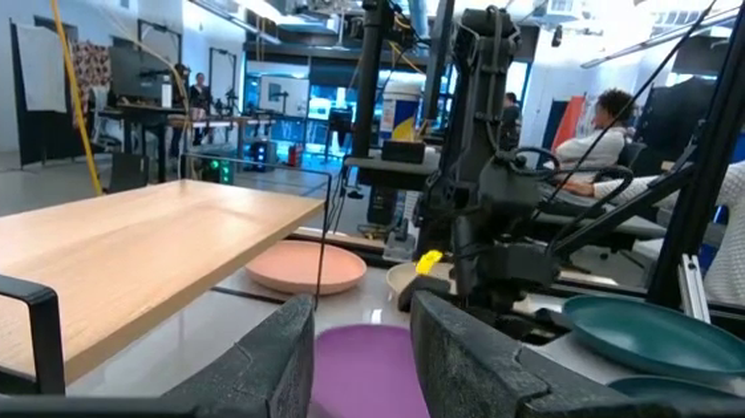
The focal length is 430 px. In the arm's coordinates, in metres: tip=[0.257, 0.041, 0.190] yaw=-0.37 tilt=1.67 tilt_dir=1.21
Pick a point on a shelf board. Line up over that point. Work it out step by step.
Shelf board: at (122, 252)
Where the gripper would land: below the picture
Offset right in the picture ≈ -0.148 m
Offset up in the picture ≈ 0.188 m
Picture right, in the arm's axes = (cos(yaw), sin(yaw)) = (cos(-0.37), sin(-0.37)) = (0.932, -0.362)
Picture up, in the arm's axes = (-sin(yaw), cos(yaw)) = (0.362, 0.932)
Move = offset right * picture right + offset up * picture up = -0.148 * (0.932, -0.362) + 0.188 * (0.362, 0.932) = (-0.070, 0.229) m
New position = tip + move = (0.257, 0.041) + (-0.070, 0.229) = (0.187, 0.270) m
Distance to move = sqrt((-0.070)^2 + 0.229^2) = 0.239 m
Lined up to begin with (within 0.02 m)? 0.239 >= 0.02, so no
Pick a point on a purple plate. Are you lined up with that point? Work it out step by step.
Purple plate: at (376, 385)
Where the gripper would land: below the picture
Offset right in the picture ≈ 0.058 m
Offset up in the picture ≈ 0.271 m
Picture right, in the arm's axes = (cos(yaw), sin(yaw)) = (cos(-0.37), sin(-0.37)) = (0.932, -0.362)
Picture up, in the arm's axes = (-sin(yaw), cos(yaw)) = (0.362, 0.932)
Move = offset right * picture right + offset up * picture up = 0.058 * (0.932, -0.362) + 0.271 * (0.362, 0.932) = (0.152, 0.232) m
New position = tip + move = (0.257, 0.041) + (0.152, 0.232) = (0.409, 0.273) m
Distance to move = sqrt(0.152^2 + 0.232^2) = 0.277 m
Lined up (within 0.02 m)? 0.277 >= 0.02, so no
